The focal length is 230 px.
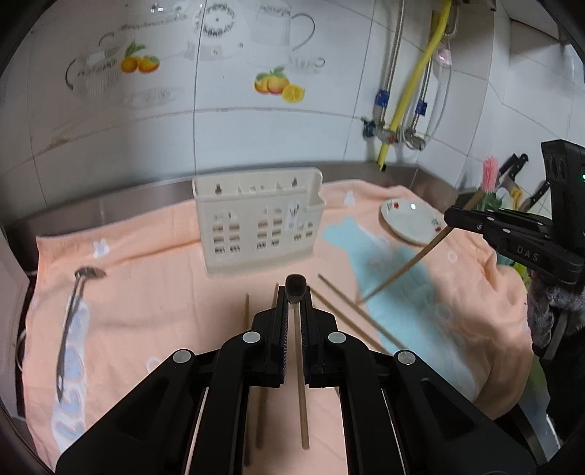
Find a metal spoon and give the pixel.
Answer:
[73,303]

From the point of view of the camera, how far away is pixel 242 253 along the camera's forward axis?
325 millimetres

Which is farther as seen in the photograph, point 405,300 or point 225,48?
point 405,300

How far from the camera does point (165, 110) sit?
26.9cm

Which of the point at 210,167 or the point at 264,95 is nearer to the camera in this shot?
the point at 264,95

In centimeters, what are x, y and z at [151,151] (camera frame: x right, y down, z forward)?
(-23.7, -14.0, 29.9)

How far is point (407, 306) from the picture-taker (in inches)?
13.15

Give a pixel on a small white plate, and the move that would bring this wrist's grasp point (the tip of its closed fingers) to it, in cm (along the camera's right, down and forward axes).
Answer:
(410,221), offset (30.4, -7.3, 40.8)

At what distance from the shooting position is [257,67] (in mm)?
292

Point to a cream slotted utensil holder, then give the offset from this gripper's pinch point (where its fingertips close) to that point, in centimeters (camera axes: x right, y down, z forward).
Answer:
(258,223), offset (-4.8, -5.2, 16.9)

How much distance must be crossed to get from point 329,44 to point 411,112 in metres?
0.286

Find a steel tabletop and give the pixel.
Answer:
[73,210]

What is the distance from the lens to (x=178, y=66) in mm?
234

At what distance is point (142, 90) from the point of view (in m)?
0.227

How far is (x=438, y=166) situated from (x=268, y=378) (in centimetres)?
73.4

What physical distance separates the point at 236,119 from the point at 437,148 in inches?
23.13

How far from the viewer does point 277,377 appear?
64mm

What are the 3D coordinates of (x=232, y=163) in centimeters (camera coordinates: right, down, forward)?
(-11.4, -13.3, 38.8)

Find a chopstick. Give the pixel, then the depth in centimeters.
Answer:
(302, 395), 21.2 centimeters

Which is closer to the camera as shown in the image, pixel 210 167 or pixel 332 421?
pixel 332 421

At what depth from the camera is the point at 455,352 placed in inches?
10.26

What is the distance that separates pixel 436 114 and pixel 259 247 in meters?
0.650
